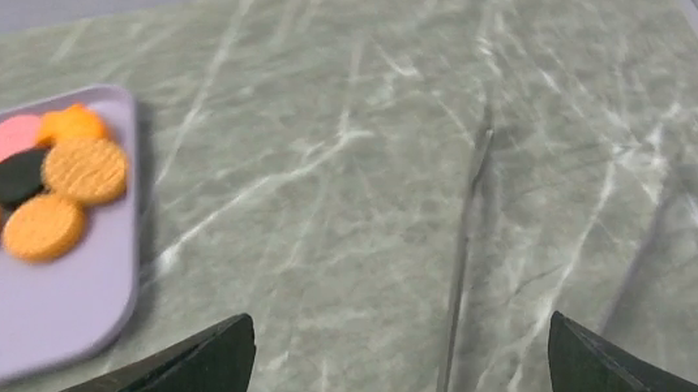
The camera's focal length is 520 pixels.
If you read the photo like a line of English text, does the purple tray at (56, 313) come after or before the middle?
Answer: before
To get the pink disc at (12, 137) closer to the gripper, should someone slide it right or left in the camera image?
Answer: right
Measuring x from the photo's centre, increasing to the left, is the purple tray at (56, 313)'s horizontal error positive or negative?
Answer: positive
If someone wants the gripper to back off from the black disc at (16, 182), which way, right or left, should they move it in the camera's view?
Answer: right
